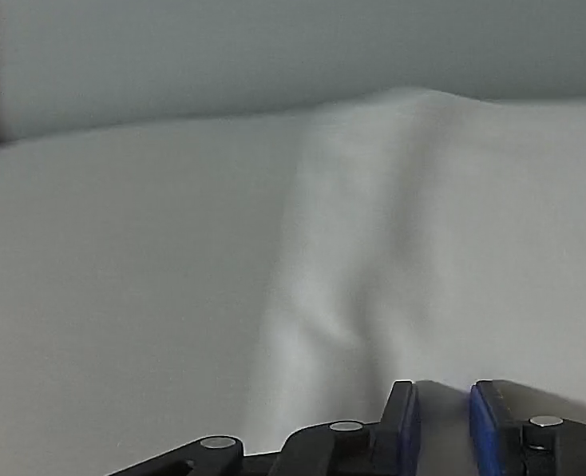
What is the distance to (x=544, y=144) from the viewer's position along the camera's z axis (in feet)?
0.688

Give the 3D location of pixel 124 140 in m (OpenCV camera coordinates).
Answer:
(-0.099, -0.056, 0.332)

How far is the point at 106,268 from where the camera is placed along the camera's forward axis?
241 mm

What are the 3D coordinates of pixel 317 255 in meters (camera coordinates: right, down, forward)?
(0.008, 0.006, 0.201)

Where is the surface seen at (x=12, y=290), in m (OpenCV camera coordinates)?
(-0.133, 0.023, 0.254)

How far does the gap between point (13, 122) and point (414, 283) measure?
1.335 ft

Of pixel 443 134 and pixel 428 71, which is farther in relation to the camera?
pixel 428 71

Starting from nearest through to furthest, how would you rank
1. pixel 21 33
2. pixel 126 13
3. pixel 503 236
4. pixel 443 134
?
pixel 503 236, pixel 443 134, pixel 126 13, pixel 21 33

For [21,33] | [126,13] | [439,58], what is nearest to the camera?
[439,58]

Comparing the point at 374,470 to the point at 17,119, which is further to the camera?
the point at 17,119

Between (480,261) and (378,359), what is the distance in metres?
0.046

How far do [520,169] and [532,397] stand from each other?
0.095 metres

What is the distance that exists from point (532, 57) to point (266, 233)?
157 mm

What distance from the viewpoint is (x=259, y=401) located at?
0.537ft

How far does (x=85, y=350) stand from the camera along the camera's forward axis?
0.679 ft

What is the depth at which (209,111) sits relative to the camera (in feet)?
1.130

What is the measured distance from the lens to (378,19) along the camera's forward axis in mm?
292

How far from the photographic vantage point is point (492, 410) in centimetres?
11.3

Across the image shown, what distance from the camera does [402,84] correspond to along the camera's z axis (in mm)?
297

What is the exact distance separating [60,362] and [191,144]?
134 millimetres

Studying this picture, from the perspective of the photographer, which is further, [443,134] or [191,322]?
[443,134]

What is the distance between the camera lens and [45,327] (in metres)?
0.225

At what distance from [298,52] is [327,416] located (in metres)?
0.223
